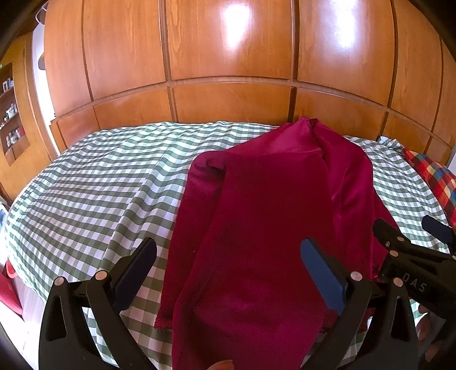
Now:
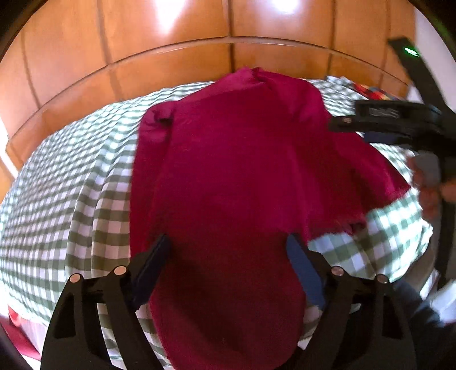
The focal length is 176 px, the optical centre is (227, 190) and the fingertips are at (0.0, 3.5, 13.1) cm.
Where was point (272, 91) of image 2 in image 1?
[324, 160]
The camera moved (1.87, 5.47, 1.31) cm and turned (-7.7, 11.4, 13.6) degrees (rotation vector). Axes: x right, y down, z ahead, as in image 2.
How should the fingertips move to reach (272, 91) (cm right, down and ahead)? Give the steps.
Same point in image 1: (324, 160)
Lens distortion: too large to triangulate
Depth ≈ 26.0 cm
Right of the camera ≈ 7.7 cm
Down from the camera ≈ -17.0 cm
Offset = (right, down, depth) - fingertips = (7.7, -17.0, 26.0) - (0.0, 3.5, 13.1) = (7.7, -20.5, 12.9) cm
Between the fingers? no
